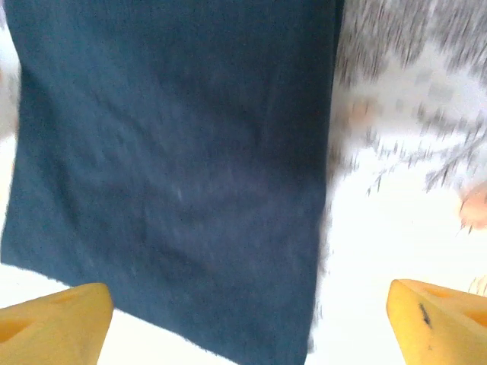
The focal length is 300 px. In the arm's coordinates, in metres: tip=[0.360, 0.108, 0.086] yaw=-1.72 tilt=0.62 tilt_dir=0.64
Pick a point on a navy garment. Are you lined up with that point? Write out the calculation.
Navy garment: at (170, 172)
Where the gripper would land, going straight down: (307, 249)
Offset right in the picture ~ -0.083 m
Offset up in the picture ~ 0.040 m
Picture right, in the arm's axes = (cos(yaw), sin(yaw)) = (cos(-1.72), sin(-1.72)) = (-0.149, -0.989)
Picture up, in the arm's axes = (-sin(yaw), cos(yaw)) = (0.989, -0.149)
Move = offset right * picture right + offset up * picture up = -0.083 * (-0.149, -0.989) + 0.040 * (0.989, -0.149) = (0.052, 0.076) m
Goal = tip + move = (0.360, 0.108) + (0.052, 0.076) = (0.412, 0.184) m
Length of the move = sqrt(0.052**2 + 0.076**2) = 0.092 m
Lined up (within 0.02 m)? 0.092 >= 0.02, so no
